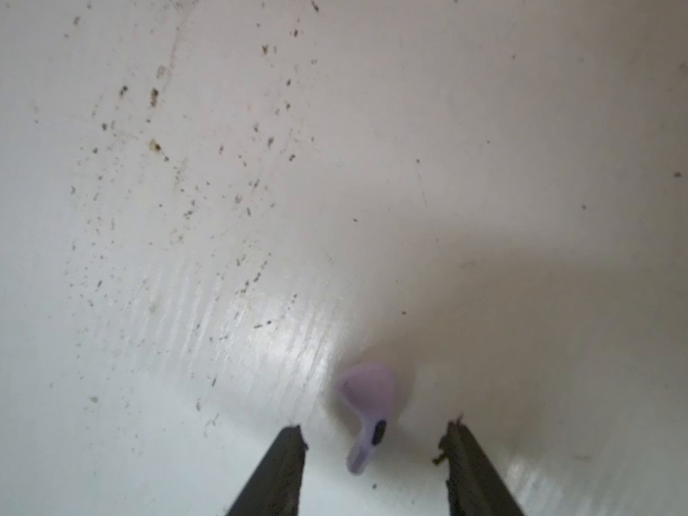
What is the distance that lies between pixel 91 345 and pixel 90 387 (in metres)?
0.013

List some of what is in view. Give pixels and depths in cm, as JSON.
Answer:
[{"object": "table", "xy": [55, 266], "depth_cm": 12.9}, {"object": "loose earbud", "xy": [369, 401], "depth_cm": 10.7}]

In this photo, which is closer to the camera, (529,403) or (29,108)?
(529,403)

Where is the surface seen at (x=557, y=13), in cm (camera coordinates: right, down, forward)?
(5.4, -5.8, 8.8)

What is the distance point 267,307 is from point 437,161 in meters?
0.063

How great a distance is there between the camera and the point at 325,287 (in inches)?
4.36

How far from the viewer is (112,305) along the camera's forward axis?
126 millimetres

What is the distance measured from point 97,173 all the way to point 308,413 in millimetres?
95

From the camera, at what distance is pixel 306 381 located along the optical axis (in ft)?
0.382

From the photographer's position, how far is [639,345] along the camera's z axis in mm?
94

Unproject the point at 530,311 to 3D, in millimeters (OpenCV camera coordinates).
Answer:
(51, 13, 99)

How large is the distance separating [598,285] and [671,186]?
1.13 inches

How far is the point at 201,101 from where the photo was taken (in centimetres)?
11.2

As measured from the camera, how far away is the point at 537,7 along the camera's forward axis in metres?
0.089

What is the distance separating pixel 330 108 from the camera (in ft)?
0.339

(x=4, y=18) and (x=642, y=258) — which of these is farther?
(x=4, y=18)

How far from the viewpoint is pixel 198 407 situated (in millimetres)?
125
